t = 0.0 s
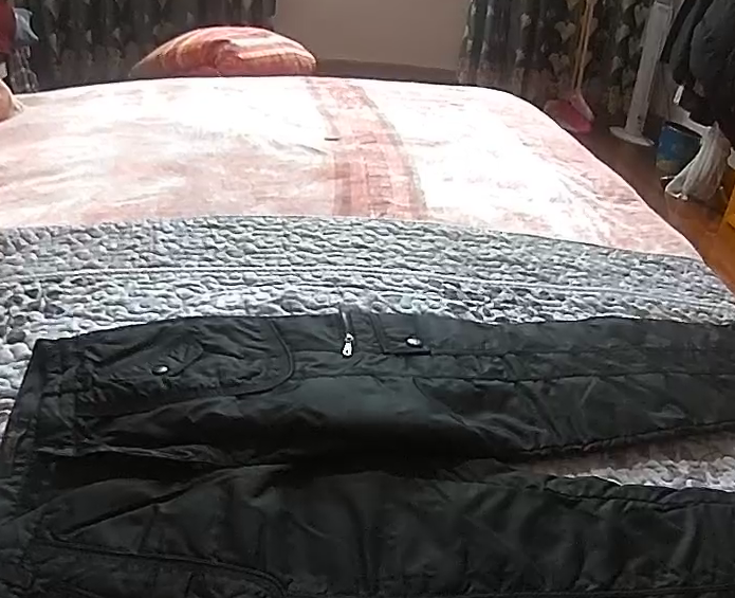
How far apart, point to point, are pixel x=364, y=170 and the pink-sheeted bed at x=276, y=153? 6.6 in
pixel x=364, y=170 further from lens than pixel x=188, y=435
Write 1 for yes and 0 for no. 1
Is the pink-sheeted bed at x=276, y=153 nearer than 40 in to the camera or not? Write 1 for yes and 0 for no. 0
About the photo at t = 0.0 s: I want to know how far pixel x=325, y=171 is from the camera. 45.2 in
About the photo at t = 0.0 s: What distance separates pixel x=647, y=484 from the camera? 23.3 in
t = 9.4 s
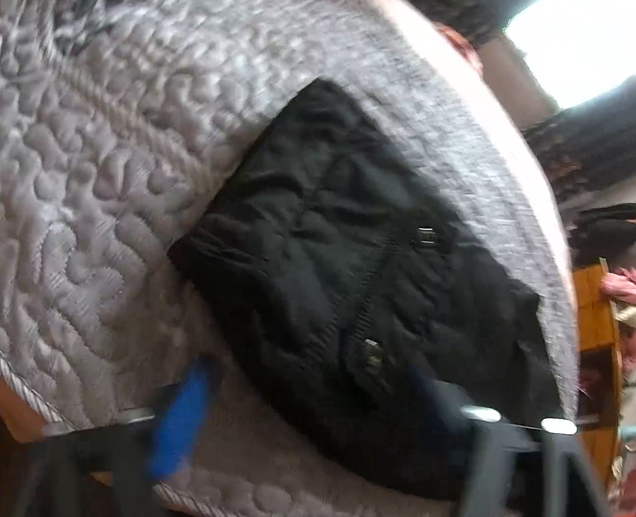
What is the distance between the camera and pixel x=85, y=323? 4.2 in
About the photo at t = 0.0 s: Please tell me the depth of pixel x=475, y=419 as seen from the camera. 23.5 in
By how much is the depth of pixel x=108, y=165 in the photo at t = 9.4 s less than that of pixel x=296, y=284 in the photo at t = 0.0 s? 26.4 in
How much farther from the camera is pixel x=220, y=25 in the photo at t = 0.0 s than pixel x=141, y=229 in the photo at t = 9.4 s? 115.1 in
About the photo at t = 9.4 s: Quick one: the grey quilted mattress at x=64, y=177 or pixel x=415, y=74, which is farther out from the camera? pixel x=415, y=74
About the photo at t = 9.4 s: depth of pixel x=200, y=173 6.2 in
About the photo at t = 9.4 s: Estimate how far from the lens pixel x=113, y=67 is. 5.3 in
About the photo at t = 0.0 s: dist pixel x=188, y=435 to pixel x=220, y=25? 118.1 in
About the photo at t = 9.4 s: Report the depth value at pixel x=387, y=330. 6.4 in
